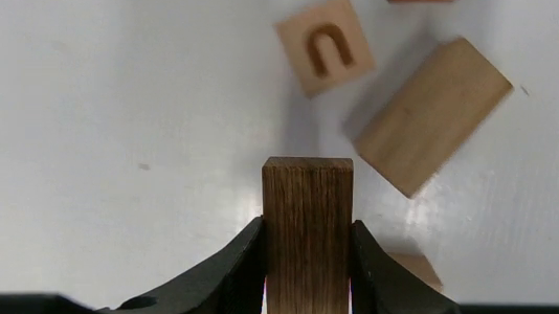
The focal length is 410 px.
[INFO] the tan cube at (325, 43) real width: 3 centimeters.
[INFO] the long tan block at (431, 114) / the tan cube at (325, 43) distance: 5 centimeters.
[INFO] nearer item, the long tan block at (431, 114) vs the dark brown block at (308, 202): The dark brown block.
